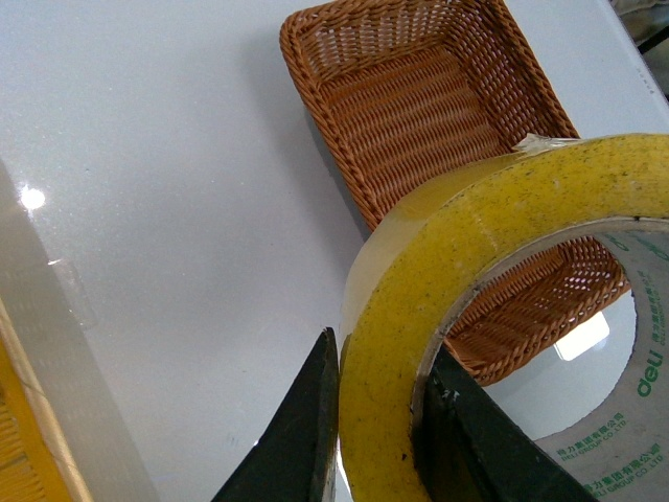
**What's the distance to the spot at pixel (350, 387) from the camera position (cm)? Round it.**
8 cm

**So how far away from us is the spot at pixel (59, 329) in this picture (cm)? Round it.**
30 cm

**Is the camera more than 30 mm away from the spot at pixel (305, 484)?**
yes

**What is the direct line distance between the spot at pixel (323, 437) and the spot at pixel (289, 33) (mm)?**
357 mm

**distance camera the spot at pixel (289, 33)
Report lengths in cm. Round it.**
35 cm

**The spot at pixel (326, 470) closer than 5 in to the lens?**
yes

